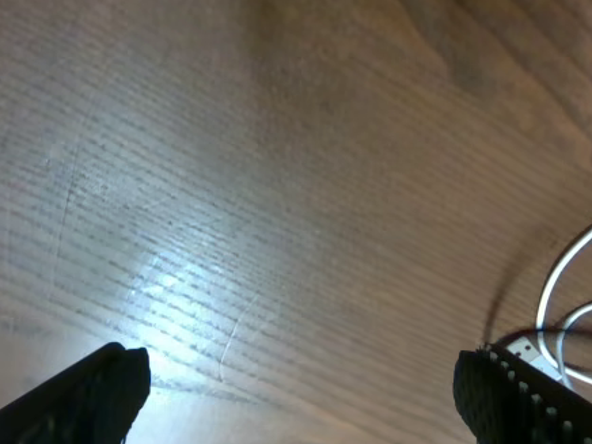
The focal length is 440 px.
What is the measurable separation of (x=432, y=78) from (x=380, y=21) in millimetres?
31

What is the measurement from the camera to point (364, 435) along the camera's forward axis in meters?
0.247

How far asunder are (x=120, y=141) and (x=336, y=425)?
183 mm

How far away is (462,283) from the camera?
0.709 feet

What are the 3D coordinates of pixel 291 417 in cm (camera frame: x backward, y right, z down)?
(-23.7, -0.3, 10.4)

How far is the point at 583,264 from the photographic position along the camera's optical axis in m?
0.219

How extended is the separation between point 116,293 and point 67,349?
3.9 centimetres

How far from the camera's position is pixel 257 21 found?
6.43 inches

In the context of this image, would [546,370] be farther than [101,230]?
Yes

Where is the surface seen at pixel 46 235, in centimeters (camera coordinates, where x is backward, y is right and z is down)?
(-18.6, -10.5, 0.6)

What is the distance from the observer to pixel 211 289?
20.3 centimetres

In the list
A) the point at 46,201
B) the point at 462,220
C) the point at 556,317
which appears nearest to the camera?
the point at 46,201

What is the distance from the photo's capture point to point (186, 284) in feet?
0.660

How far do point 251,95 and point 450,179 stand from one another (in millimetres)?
94

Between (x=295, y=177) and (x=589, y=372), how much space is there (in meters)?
0.208

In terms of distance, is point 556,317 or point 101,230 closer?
point 101,230

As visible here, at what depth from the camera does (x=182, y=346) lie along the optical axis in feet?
0.699

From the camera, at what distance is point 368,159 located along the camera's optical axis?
0.615 feet

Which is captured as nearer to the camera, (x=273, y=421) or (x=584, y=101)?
(x=584, y=101)

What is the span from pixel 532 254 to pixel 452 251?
0.042 m

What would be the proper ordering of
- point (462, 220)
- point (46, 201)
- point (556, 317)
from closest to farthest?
point (46, 201)
point (462, 220)
point (556, 317)

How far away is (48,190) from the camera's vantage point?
0.588 feet

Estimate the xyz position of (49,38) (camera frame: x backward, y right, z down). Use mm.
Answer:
(-159, -89, -66)
